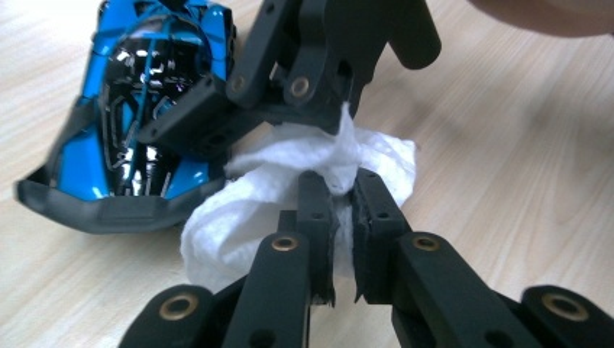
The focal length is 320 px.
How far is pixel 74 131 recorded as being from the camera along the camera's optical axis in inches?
4.79

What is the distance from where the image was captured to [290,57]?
0.095 m

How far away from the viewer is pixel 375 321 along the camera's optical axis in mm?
131

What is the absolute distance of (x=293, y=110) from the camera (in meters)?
0.085

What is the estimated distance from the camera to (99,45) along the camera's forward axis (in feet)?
0.490

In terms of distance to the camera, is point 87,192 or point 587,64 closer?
point 87,192

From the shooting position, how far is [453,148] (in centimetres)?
17.9

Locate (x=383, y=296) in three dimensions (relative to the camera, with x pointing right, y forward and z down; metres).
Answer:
(0.017, 0.069, 0.027)

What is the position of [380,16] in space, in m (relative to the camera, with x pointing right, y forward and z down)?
(0.022, 0.096, -0.048)

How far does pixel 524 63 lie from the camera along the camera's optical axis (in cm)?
22.4

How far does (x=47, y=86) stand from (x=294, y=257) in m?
0.179

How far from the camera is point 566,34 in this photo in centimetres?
12.3

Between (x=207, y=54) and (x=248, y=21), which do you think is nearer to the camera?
(x=207, y=54)

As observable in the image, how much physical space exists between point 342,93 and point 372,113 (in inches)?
3.93

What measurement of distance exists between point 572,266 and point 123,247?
0.211 metres

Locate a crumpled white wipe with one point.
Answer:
(290, 180)

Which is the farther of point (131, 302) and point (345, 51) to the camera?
point (131, 302)

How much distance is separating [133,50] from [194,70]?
0.027 metres
